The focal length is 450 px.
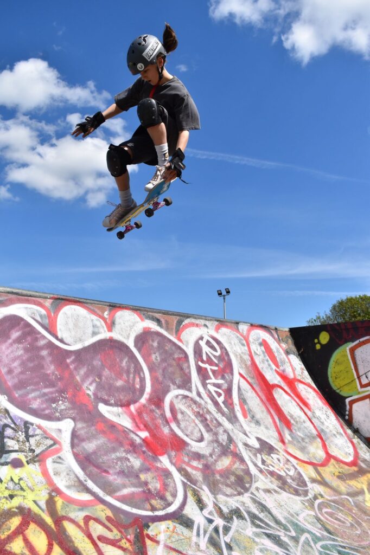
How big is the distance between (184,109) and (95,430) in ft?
11.5

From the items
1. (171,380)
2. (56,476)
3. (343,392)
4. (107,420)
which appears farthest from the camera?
(343,392)

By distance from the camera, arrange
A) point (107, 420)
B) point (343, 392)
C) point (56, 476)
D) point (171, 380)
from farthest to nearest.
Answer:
point (343, 392) > point (171, 380) > point (107, 420) > point (56, 476)

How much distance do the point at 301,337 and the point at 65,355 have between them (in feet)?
15.2

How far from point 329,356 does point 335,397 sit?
638 mm

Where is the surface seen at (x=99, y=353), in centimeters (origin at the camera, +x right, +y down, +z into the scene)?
(-80, 70, 414)

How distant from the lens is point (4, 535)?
2545 mm

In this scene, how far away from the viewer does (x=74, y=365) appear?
3873mm

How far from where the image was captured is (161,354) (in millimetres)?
4727

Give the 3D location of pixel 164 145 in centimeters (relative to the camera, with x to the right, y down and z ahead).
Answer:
(-23, -146, 492)

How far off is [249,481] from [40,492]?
2.07m

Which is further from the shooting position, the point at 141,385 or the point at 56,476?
the point at 141,385

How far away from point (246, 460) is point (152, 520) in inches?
59.0

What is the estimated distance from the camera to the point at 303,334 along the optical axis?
7.40 m

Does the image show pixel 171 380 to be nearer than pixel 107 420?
No

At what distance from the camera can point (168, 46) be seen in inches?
195

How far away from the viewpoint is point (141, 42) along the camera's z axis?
4.67 metres

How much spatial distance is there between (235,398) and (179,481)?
1653mm

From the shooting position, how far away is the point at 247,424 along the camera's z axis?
195 inches

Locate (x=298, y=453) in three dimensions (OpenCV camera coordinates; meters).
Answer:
(1.29, 2.02, 5.11)

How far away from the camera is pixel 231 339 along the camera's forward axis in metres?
5.91

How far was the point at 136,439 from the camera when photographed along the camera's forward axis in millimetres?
3756

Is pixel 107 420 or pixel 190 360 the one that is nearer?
pixel 107 420
